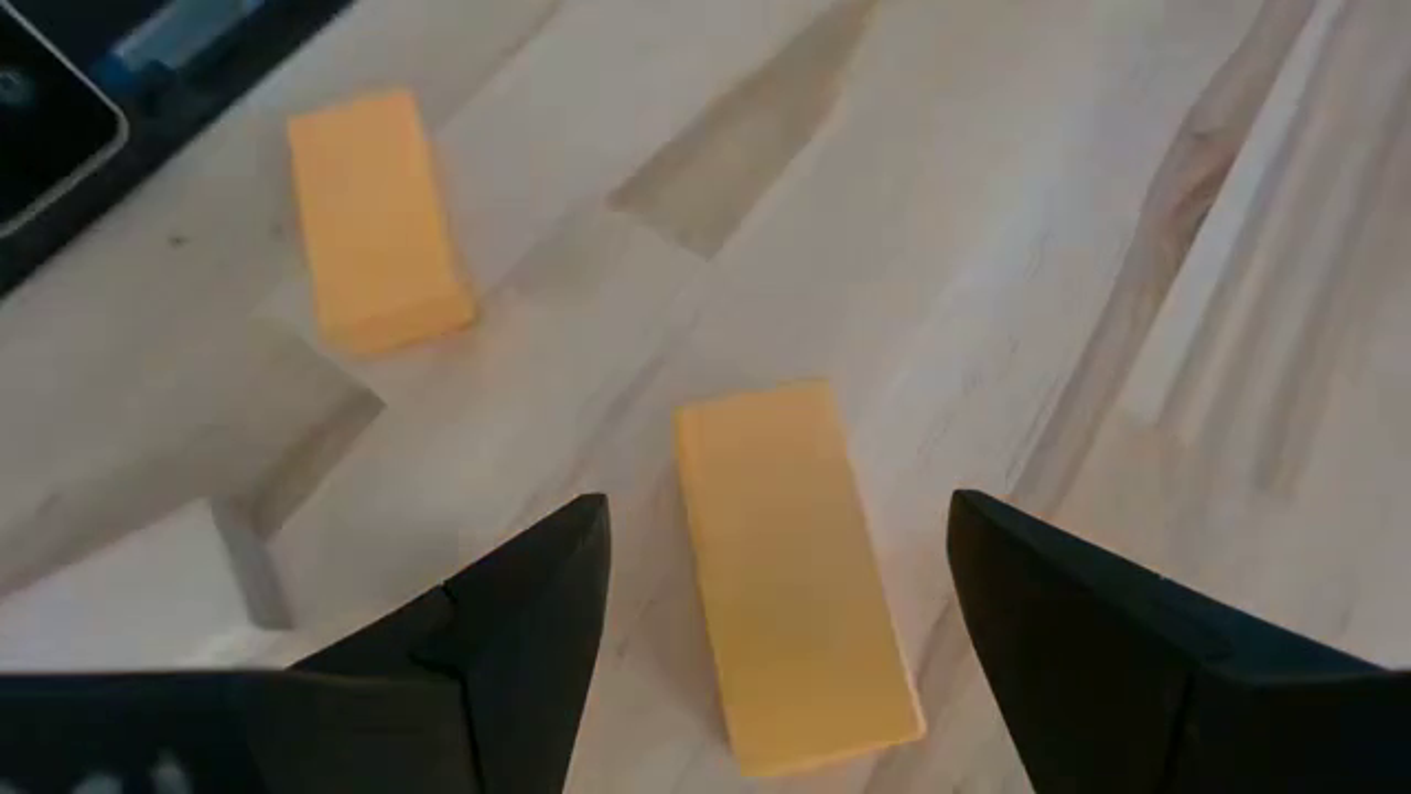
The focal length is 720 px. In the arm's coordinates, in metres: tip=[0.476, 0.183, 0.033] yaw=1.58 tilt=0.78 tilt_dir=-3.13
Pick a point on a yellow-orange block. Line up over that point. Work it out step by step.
Yellow-orange block: at (788, 594)
Where the gripper would land: (783, 533)
Gap right in the image ≈ 0.000 m
Gap up in the image ≈ -0.009 m
Image right, in the arm's axes = (cos(yaw), sin(yaw)) = (cos(1.58), sin(1.58)) = (-0.009, 1.000)
Image up, in the arm's axes = (-sin(yaw), cos(yaw)) = (-1.000, -0.009)
Move = gap right * image right + gap up * image up = 0.000 * (-0.009, 1.000) + (-0.009) * (-1.000, -0.009) = (0.009, 0.000) m
New position = tip + move = (0.476, 0.183) + (0.009, 0.000) = (0.485, 0.183) m
Distance to move = sqrt(0.009^2 + 0.000^2) = 0.009 m
Lined up to begin with (within 0.02 m)? 0.009 < 0.02, so yes
